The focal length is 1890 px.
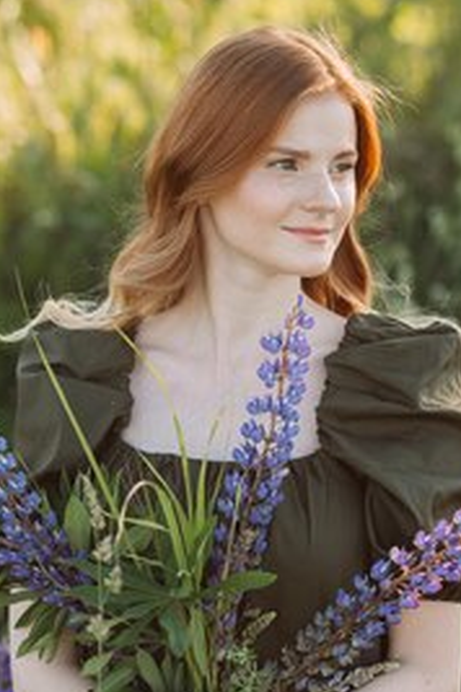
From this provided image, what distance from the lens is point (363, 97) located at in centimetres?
264

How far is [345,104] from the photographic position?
8.52 ft

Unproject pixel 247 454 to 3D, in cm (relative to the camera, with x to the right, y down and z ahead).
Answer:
(2, 13, 228)

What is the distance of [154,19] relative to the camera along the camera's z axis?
633 centimetres

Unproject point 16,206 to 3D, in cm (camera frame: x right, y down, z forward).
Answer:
(-62, -40, 549)

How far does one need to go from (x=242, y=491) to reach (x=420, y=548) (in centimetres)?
23

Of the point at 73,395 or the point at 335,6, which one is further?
the point at 335,6

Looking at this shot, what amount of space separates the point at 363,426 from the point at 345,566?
19 centimetres

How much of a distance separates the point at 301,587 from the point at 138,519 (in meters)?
0.30

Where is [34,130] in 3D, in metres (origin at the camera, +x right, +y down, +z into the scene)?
(-0.58, -0.64, 5.66)

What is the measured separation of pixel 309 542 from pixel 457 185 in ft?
8.59

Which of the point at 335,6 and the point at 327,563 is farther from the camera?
the point at 335,6

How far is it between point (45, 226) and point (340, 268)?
2.48 metres

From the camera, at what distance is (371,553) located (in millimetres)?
2526

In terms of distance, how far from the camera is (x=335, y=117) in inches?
101

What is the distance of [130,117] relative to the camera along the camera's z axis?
5708mm

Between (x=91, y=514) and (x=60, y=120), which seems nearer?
(x=91, y=514)

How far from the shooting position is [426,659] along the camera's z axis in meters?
2.47

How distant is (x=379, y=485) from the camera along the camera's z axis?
2.48 meters

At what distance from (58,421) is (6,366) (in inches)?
96.9

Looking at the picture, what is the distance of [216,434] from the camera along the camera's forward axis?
2.55 meters
